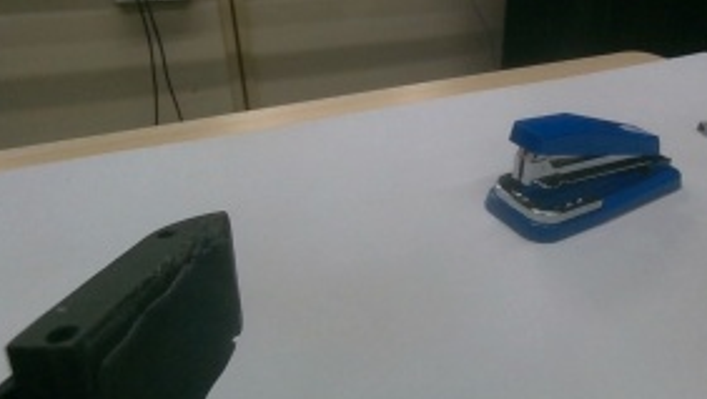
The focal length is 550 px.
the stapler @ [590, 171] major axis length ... 4.5 inches
